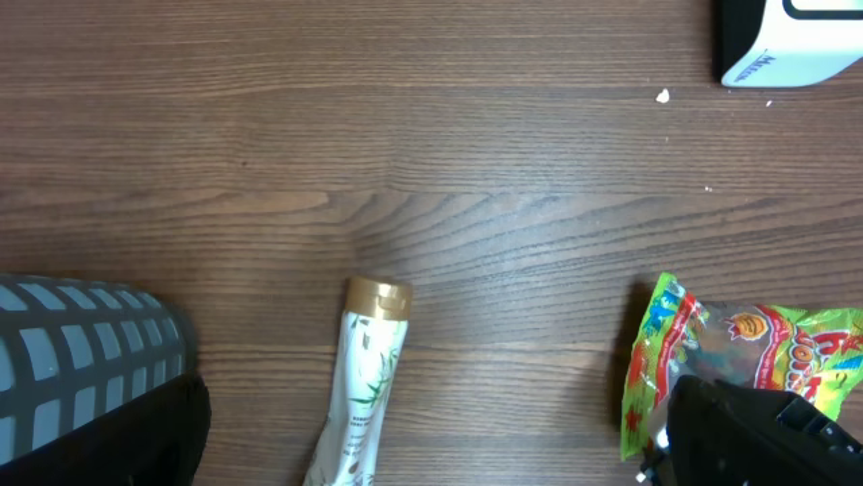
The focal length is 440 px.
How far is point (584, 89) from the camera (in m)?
0.363
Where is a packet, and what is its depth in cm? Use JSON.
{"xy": [757, 346], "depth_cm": 30.4}
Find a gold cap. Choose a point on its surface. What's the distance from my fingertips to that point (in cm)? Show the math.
Where the fingertips would meet: pixel (429, 399), depth: about 9.5 cm
Gold cap: pixel (379, 296), depth: about 30.4 cm
Forward = object depth - fingertip depth = 30.4 - 9.5 = 20.9 cm
Right of the fingertips: about -3.7 cm
Down from the fingertips: about 0.2 cm
Straight-line distance = sqrt(forward^2 + right^2 + down^2) = sqrt(20.9^2 + (-3.7)^2 + 0.2^2) = 21.2 cm
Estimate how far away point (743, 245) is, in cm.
35.6
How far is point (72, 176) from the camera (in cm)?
35.4
